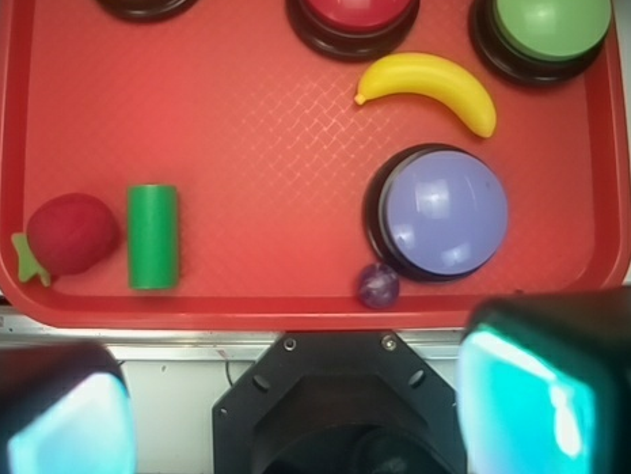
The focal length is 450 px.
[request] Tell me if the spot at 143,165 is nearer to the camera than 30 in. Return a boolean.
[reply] True
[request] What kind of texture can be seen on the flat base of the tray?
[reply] It has a fine crisscross, woven-looking texture.
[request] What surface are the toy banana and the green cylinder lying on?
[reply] A red plastic tray
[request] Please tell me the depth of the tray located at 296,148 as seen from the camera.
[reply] 11.3 in
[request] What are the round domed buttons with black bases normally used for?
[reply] They are normally pressed to trigger something, such as a sound or a buzzer.
